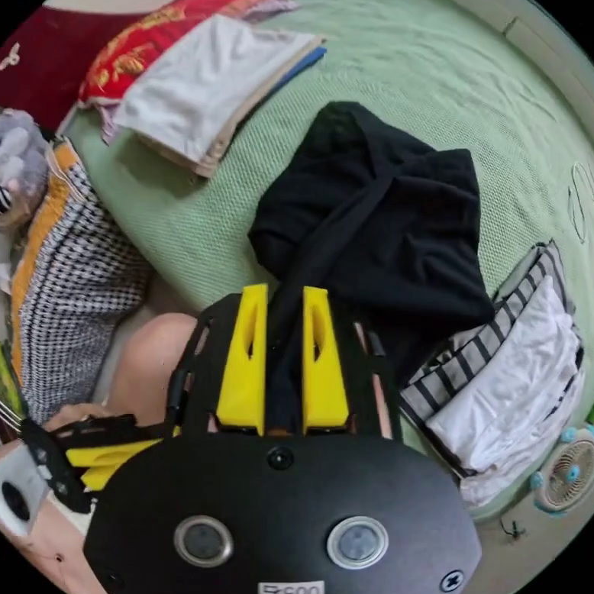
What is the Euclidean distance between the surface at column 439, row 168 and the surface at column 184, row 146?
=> I'd say 33.1 cm.
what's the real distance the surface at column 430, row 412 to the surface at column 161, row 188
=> approx 54.8 cm
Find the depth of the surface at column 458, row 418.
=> Around 22.0 cm.
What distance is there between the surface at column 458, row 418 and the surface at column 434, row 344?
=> Looks like 12.2 cm.
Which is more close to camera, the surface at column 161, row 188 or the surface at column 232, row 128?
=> The nearer one is the surface at column 232, row 128.
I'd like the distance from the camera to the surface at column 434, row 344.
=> About 23.4 cm.
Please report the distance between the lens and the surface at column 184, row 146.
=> 21.5 cm or so.
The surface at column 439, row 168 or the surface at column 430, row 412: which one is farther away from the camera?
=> I think the surface at column 430, row 412.
